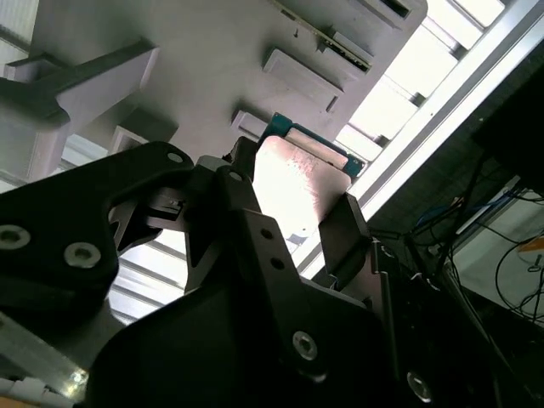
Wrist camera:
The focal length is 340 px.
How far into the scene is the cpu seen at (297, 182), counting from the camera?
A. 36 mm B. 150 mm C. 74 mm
B
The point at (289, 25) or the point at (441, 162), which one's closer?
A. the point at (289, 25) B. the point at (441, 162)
A
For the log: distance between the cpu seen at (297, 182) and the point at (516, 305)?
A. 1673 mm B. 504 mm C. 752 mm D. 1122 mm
A
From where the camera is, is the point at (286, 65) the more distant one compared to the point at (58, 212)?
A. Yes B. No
A
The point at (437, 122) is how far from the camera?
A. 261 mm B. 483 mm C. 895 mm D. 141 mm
A
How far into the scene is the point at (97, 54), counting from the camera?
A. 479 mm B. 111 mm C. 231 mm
C
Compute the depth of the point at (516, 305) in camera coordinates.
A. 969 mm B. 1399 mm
B
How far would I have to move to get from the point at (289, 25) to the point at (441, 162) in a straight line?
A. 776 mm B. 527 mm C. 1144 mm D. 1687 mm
C
